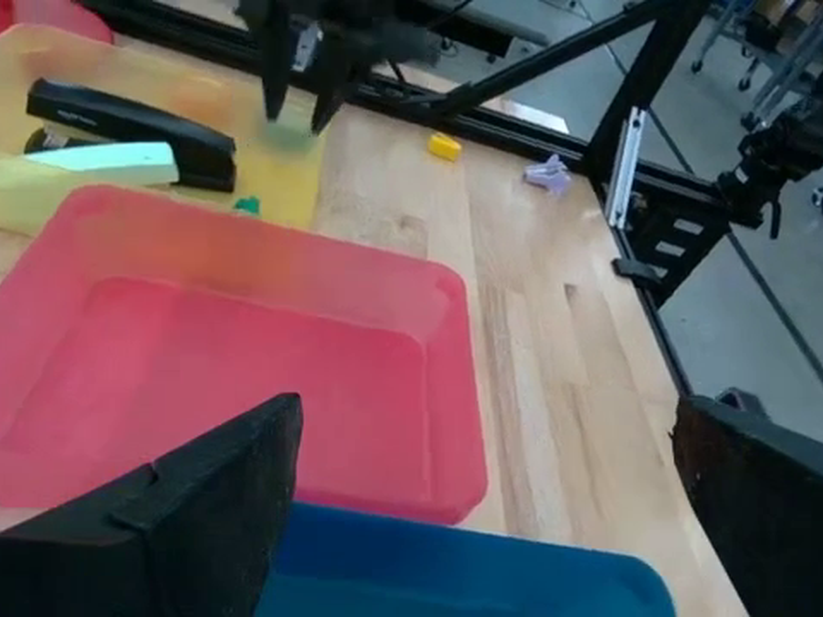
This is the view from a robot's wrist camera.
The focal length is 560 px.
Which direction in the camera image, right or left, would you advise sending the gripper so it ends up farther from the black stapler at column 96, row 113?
right
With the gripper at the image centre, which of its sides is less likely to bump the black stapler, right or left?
right
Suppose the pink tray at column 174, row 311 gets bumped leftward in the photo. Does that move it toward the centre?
no
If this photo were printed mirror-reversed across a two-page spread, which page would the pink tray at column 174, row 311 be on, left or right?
right
